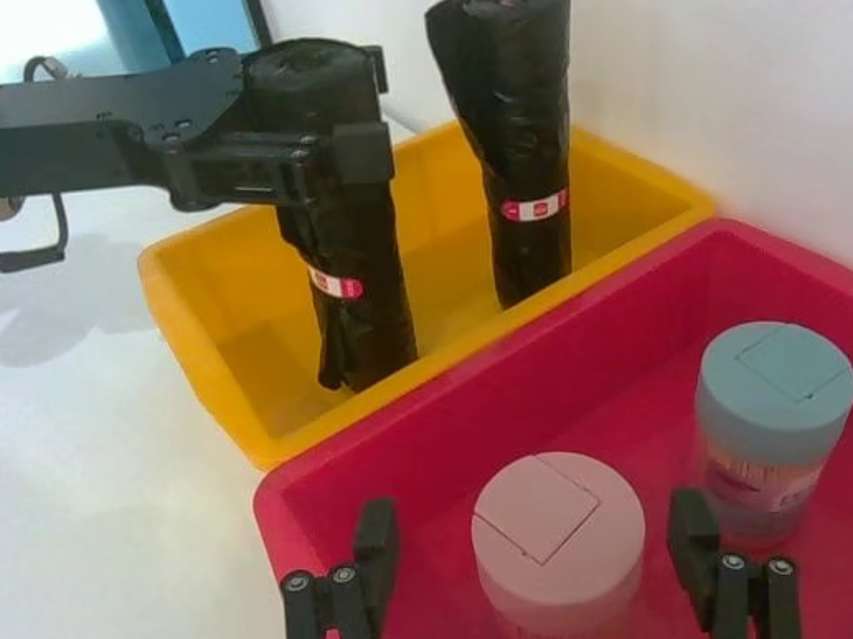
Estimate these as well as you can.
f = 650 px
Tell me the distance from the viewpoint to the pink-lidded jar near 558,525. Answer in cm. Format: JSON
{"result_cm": 18.4}
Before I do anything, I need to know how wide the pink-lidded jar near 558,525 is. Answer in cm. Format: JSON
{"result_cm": 4.8}
